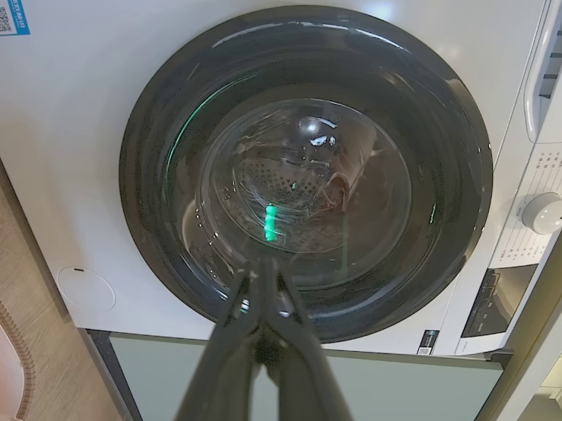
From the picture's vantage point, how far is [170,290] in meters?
0.570

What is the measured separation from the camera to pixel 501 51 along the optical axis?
0.405 m

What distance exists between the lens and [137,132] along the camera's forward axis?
453 mm

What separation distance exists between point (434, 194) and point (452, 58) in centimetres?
16.0

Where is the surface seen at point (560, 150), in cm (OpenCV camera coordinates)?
(34.9, -7.5, 46.6)

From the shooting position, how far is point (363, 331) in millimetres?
582

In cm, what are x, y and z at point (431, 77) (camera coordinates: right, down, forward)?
(15.4, -13.7, 38.9)

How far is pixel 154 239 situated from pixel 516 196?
0.500 metres

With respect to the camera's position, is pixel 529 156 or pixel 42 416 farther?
pixel 42 416

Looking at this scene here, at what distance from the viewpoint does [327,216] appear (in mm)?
543

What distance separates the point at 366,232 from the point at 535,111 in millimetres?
253

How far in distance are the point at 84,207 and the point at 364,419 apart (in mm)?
726

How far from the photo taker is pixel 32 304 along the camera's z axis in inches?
25.28

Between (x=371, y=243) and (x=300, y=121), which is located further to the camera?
(x=371, y=243)

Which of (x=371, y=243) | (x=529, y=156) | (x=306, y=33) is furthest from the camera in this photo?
(x=371, y=243)

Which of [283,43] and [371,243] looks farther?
[371,243]

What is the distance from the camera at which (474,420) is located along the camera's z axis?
80.7 centimetres

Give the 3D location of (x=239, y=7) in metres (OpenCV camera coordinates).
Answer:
(-0.044, -0.215, 0.398)

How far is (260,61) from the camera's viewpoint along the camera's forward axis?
16.03 inches

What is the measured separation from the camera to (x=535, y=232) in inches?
20.75

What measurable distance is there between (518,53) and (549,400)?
1593 mm

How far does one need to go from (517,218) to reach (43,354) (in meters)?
0.829

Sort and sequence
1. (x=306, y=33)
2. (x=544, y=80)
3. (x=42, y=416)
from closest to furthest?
(x=306, y=33) < (x=544, y=80) < (x=42, y=416)
